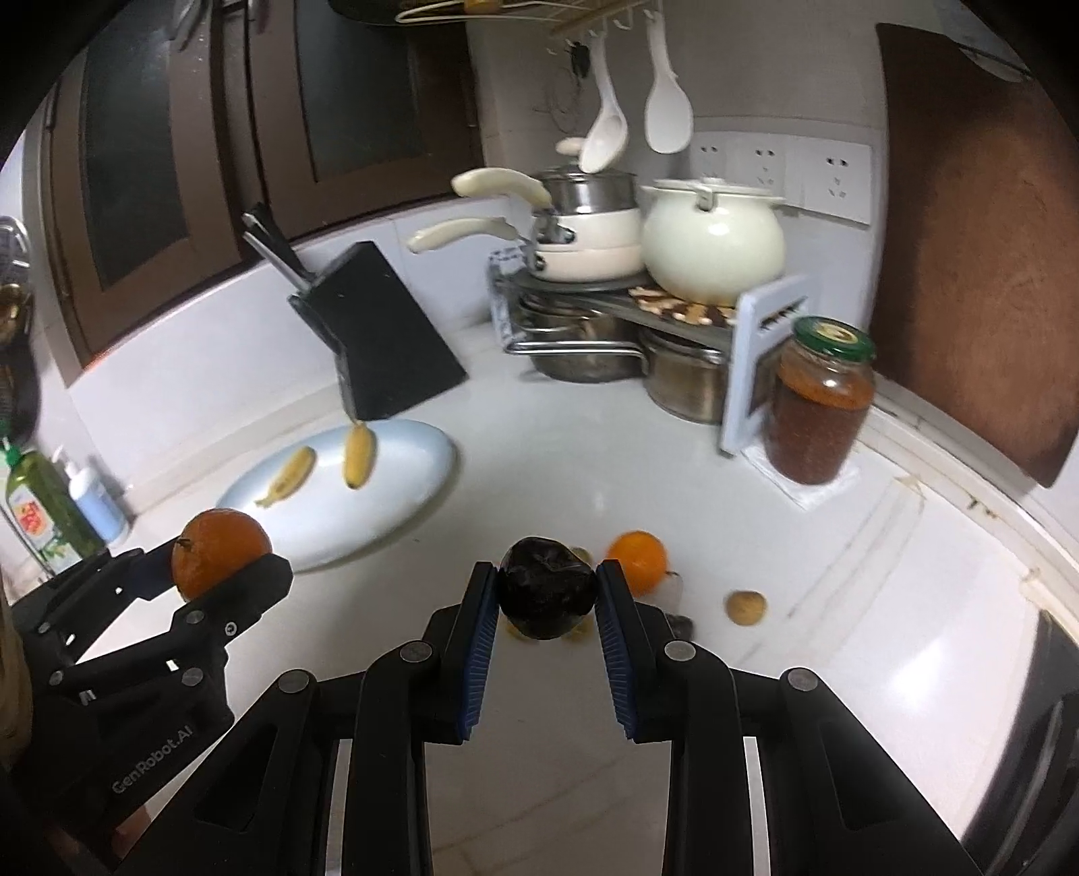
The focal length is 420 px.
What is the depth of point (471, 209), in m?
0.541
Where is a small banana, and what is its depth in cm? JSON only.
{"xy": [294, 472], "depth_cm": 42.0}
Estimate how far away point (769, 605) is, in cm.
26.6
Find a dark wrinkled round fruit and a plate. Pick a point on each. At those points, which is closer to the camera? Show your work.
Dark wrinkled round fruit: at (545, 588), depth ≈ 11.1 cm
Plate: at (328, 521), depth ≈ 38.1 cm
Compare the depths: 11.1 < 38.1
Answer: dark wrinkled round fruit
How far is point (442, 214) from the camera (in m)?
0.523
